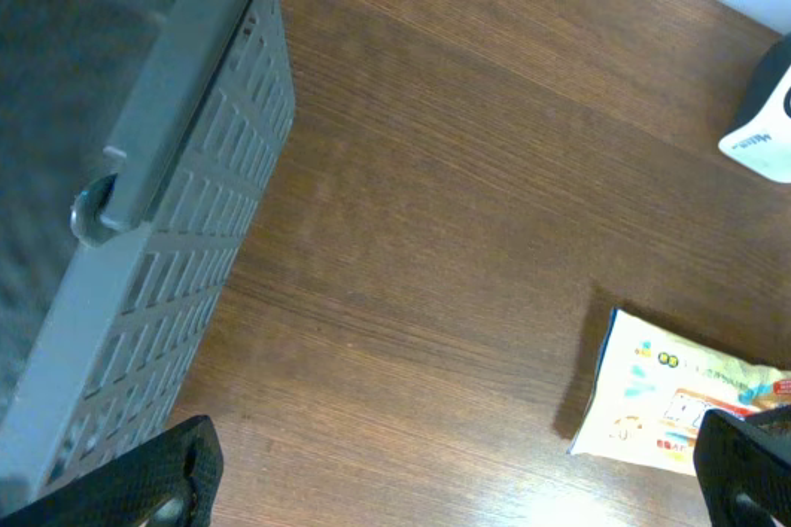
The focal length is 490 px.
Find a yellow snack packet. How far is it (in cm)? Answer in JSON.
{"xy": [666, 380], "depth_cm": 44.2}
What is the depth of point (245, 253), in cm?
40.7
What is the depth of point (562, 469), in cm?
45.0
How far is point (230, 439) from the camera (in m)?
0.406
